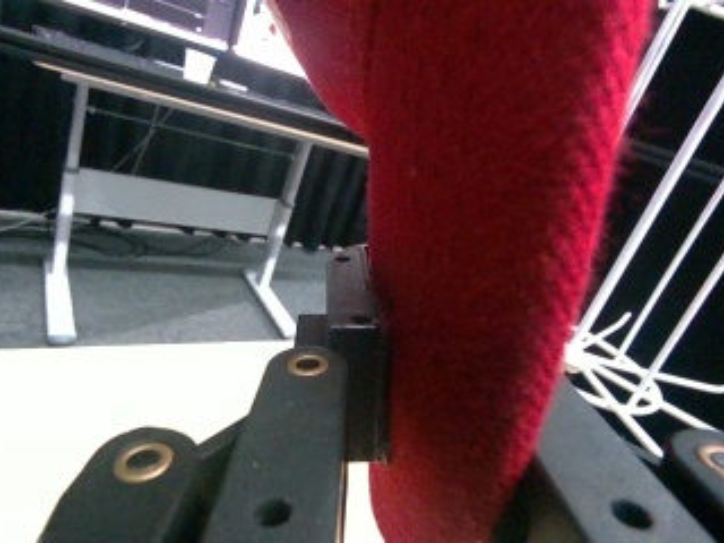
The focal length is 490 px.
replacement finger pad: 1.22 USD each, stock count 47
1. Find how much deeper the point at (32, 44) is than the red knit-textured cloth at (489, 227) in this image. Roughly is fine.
about 785mm
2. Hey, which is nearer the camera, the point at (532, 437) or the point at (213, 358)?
the point at (532, 437)
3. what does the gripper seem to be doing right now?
It seems to be gripping or handling a piece of soft, fuzzy material.
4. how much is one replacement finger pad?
One replacement finger pad costs 1.22 USD.
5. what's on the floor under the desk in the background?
Some dark cables are lying on the carpet under the desk.
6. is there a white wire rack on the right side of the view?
Yes, there is.
